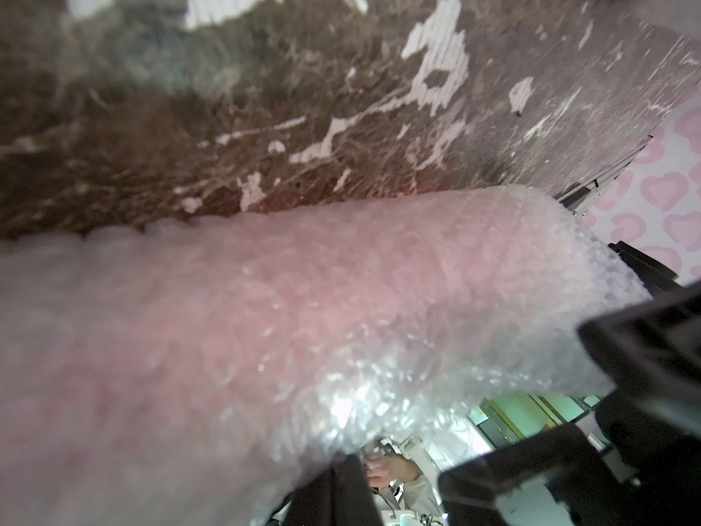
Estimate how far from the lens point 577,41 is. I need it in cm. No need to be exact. Approx. 14 centimetres.
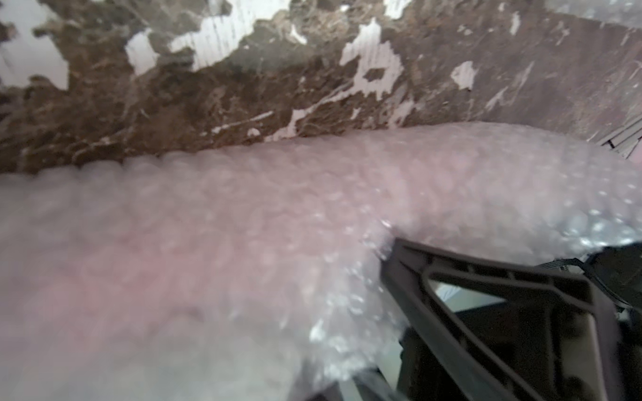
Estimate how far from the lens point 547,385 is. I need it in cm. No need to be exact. Approx. 10 centimetres.
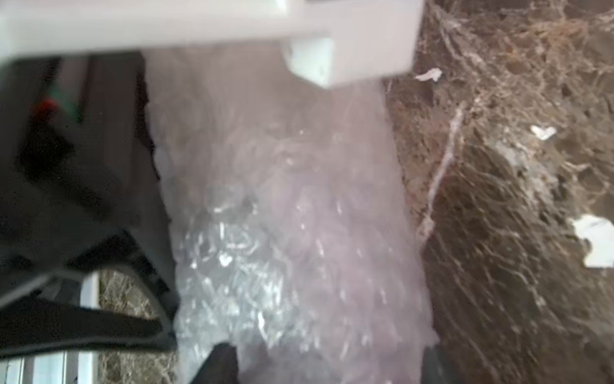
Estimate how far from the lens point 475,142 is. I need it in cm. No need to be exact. Approx. 15 centimetres.
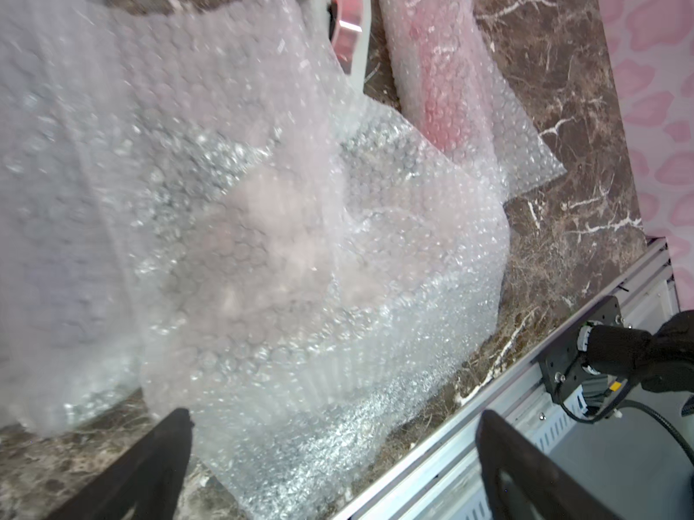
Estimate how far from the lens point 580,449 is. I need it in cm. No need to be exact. Approx. 43 centimetres.
